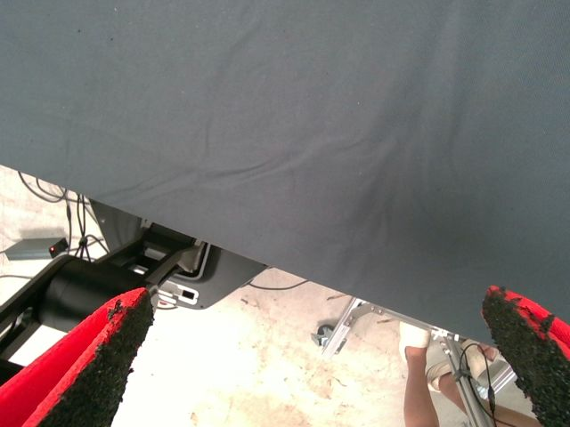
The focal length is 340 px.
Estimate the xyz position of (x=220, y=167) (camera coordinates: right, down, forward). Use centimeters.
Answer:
(-6.1, -3.6, 29.8)

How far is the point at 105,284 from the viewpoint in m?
0.586

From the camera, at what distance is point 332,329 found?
1571mm

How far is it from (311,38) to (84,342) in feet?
0.801

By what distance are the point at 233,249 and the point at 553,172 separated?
28.2 centimetres

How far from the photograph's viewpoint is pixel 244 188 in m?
0.304

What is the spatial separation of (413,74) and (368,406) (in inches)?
74.71

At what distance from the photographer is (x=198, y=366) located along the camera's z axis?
1.718 meters

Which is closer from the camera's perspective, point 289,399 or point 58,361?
point 58,361

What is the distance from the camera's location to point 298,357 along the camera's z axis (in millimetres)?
1675

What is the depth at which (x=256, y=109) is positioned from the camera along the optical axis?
277mm

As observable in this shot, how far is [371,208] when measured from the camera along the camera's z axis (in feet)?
0.986

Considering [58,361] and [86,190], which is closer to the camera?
[58,361]

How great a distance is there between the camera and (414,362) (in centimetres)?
146.0

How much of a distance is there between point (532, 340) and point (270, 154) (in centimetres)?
23.8

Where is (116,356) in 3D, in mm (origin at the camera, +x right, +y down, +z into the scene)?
(-40, 34, 78)

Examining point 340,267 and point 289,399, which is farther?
point 289,399

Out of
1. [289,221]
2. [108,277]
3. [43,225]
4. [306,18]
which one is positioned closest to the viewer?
[306,18]

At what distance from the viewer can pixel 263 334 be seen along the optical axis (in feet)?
5.376

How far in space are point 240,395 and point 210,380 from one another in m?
0.175

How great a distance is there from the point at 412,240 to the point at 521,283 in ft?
0.366

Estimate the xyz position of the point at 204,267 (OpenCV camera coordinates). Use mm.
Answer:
(-266, 181, 1055)

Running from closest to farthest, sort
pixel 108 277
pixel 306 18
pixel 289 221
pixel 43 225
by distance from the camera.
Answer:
pixel 306 18 < pixel 289 221 < pixel 108 277 < pixel 43 225
